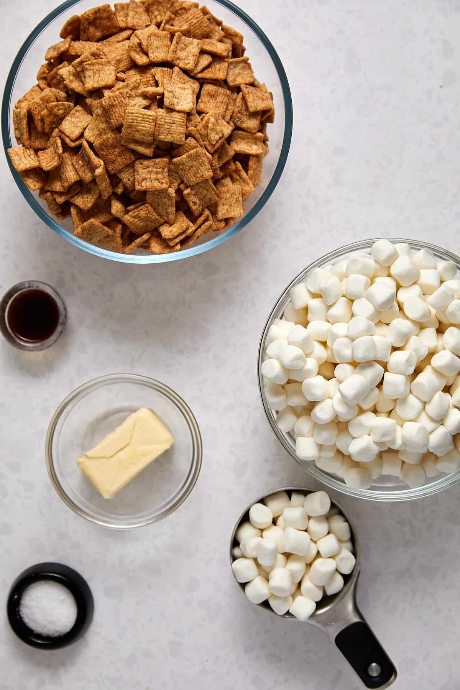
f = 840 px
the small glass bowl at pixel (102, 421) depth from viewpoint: 57.5 cm
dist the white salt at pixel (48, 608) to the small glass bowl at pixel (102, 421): 12.8 cm
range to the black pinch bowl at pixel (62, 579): 55.1 cm
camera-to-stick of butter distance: 54.3 cm
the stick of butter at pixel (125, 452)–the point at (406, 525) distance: 19.7 cm
